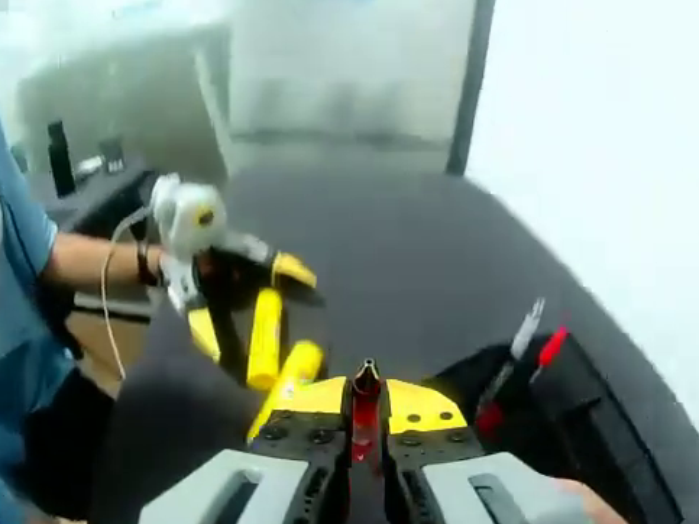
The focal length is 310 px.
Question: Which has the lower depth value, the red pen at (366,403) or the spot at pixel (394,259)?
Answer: red pen at (366,403)

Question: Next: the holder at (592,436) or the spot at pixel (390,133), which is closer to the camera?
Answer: holder at (592,436)

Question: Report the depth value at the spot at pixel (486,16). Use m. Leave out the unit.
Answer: 0.640

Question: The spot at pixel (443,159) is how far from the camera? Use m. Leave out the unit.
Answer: 0.973

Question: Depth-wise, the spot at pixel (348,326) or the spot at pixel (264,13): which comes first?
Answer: spot at pixel (348,326)

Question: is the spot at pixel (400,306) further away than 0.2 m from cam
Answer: yes

